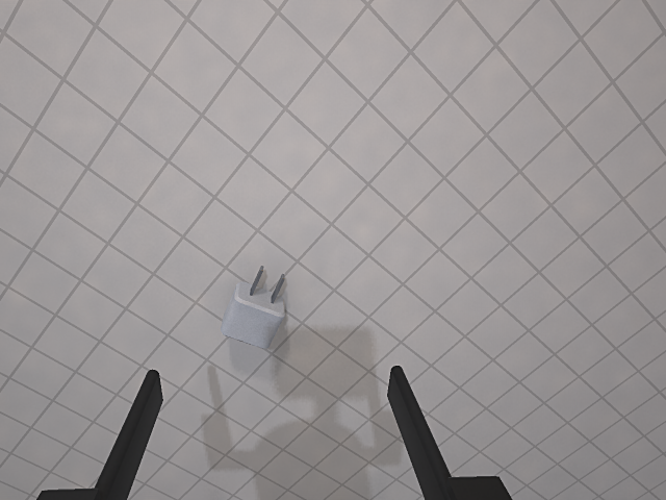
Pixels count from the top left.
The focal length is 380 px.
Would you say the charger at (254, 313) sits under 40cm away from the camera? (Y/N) Y
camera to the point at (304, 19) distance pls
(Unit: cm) 17.4cm
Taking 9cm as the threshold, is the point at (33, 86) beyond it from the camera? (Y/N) Y
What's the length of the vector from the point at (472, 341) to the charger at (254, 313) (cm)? 14.6cm
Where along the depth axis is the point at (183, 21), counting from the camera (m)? 0.166m
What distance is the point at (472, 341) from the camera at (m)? 0.255m
